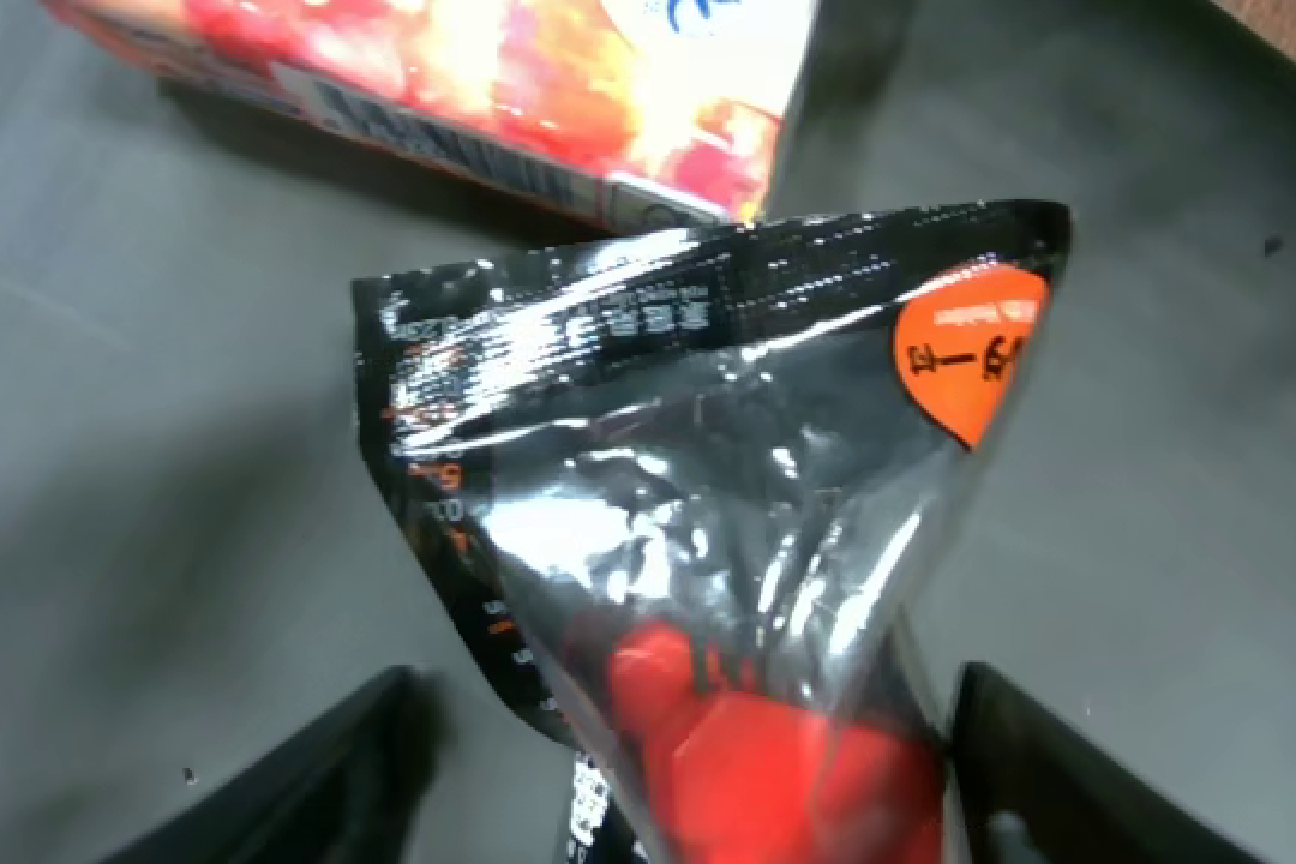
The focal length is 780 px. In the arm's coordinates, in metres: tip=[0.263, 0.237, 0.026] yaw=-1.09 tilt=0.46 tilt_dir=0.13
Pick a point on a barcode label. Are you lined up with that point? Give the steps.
Barcode label: at (349, 111)
Going straight down, the gripper lands at: (681, 709)
Error right in the picture ~ -0.036 m
Error up in the picture ~ 0.066 m
Picture right, in the arm's axes = (cos(yaw), sin(yaw)) = (cos(-1.09), sin(-1.09)) = (0.462, -0.887)
Picture up, in the arm's axes = (-sin(yaw), cos(yaw)) = (0.887, 0.462)
Move = error right * picture right + error up * picture up = -0.036 * (0.462, -0.887) + 0.066 * (0.887, 0.462) = (0.042, 0.062) m
Goal = tip + move = (0.263, 0.237) + (0.042, 0.062) = (0.305, 0.299) m
Distance to move = sqrt(0.042**2 + 0.062**2) = 0.075 m
Lined up (within 0.02 m)? 0.075 >= 0.02, so no
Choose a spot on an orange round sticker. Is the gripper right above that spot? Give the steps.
Orange round sticker: at (968, 315)
Going straight down, the gripper lands at: (681, 709)
Error right in the picture ~ 0.025 m
Error up in the picture ~ 0.047 m
Picture right, in the arm's axes = (cos(yaw), sin(yaw)) = (cos(-1.09), sin(-1.09)) = (0.462, -0.887)
Picture up, in the arm's axes = (-sin(yaw), cos(yaw)) = (0.887, 0.462)
Move = error right * picture right + error up * picture up = 0.025 * (0.462, -0.887) + 0.047 * (0.887, 0.462) = (0.053, 0.000) m
Goal = tip + move = (0.263, 0.237) + (0.053, 0.000) = (0.316, 0.237) m
Distance to move = sqrt(0.053**2 + 0.000**2) = 0.053 m
Lined up (within 0.02 m)? 0.053 >= 0.02, so no
